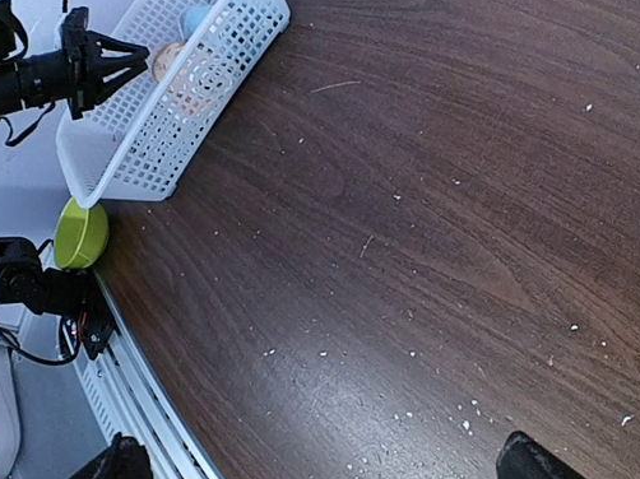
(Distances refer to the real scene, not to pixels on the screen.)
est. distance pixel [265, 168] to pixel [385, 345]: 0.21 meters.
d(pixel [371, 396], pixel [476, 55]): 0.28 meters.
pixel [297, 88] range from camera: 0.42 meters.
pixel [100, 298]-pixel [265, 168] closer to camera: Pixel [265, 168].
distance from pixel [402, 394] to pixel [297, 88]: 0.30 meters.
